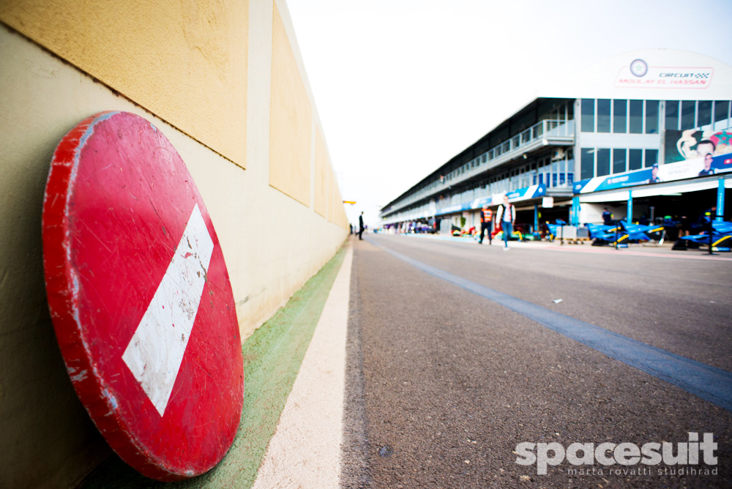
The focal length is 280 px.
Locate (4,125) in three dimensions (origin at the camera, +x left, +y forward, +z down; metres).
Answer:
(0.84, 0.65, -0.28)

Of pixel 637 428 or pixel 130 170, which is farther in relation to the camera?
pixel 637 428

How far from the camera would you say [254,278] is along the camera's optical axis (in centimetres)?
211

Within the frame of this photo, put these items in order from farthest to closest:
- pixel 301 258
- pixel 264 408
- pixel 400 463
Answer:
pixel 301 258 → pixel 264 408 → pixel 400 463

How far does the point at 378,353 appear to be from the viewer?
6.15ft

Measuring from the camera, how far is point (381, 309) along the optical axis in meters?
2.95

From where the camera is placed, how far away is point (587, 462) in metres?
0.99

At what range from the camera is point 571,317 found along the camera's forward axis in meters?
2.61

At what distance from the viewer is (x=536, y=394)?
1.38 meters

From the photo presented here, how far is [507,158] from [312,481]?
3112cm

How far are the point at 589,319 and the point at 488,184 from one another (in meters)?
35.5

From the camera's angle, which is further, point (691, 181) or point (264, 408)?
point (691, 181)

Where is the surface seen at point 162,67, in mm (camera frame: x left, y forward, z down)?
(841, 1153, -732)

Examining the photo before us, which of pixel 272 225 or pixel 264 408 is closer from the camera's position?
pixel 264 408

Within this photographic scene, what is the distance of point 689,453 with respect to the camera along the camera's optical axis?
1011 millimetres

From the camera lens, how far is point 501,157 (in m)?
28.2

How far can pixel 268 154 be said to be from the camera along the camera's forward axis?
243 cm

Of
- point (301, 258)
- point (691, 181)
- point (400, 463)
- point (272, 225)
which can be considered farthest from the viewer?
point (691, 181)

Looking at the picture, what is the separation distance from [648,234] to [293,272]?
51.6 feet

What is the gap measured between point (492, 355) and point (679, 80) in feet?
130

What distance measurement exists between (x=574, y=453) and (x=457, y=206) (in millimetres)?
42646

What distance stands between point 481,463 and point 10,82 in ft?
5.60

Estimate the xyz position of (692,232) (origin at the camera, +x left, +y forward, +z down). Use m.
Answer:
(-13.65, 11.66, -0.51)
